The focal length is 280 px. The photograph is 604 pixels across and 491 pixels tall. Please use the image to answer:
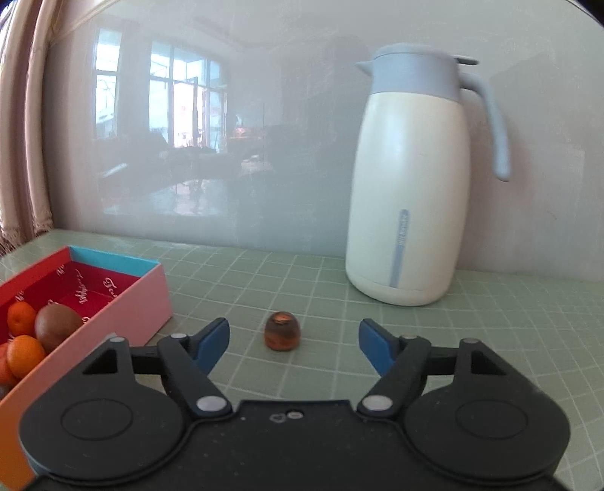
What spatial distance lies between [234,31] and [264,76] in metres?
0.098

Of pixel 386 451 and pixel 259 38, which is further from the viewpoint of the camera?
pixel 259 38

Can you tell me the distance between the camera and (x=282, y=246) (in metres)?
0.424

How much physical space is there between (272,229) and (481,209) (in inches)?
12.18

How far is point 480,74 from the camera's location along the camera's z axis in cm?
25.9

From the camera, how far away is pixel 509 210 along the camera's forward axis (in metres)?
0.316

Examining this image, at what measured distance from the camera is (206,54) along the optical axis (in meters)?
0.337

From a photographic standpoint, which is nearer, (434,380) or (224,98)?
(434,380)

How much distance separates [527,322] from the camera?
0.227m

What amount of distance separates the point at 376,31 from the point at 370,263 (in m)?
0.309

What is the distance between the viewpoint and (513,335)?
0.699ft

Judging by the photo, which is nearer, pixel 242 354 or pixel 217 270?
pixel 242 354

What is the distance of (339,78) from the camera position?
315 mm

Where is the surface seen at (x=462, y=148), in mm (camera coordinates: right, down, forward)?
(156, -102, 217)

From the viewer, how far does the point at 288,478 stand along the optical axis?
3.7cm

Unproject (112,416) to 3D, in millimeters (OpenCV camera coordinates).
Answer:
(-40, 35, 45)

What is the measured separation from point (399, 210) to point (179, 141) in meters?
0.355

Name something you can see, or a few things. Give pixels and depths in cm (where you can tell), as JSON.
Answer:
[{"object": "brown kiwi", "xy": [56, 326]}, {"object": "white thermos jug", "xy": [408, 181], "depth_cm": 22.8}, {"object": "red-lined box", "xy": [125, 298], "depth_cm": 18.2}]
